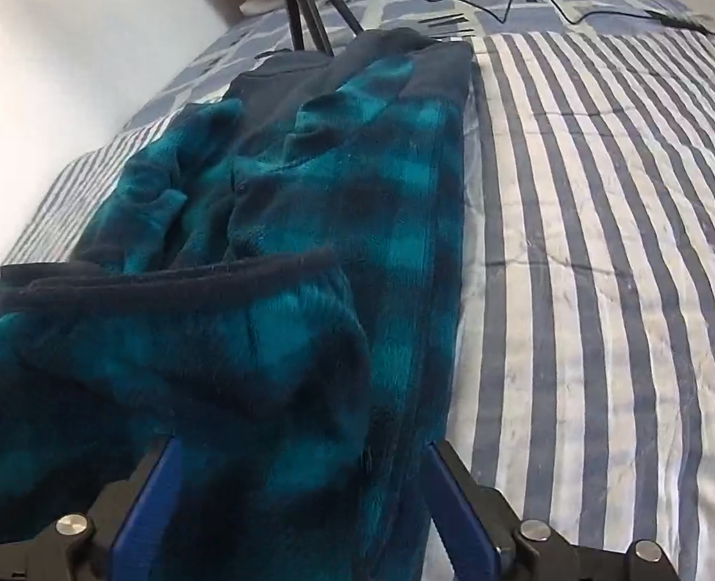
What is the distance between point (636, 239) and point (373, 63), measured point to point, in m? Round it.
0.24 m

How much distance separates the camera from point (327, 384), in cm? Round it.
13 cm

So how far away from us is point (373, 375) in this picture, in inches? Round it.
6 in

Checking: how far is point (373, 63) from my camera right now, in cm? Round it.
32 cm

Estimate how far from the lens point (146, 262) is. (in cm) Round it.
24 cm

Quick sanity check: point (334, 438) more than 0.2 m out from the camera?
nope

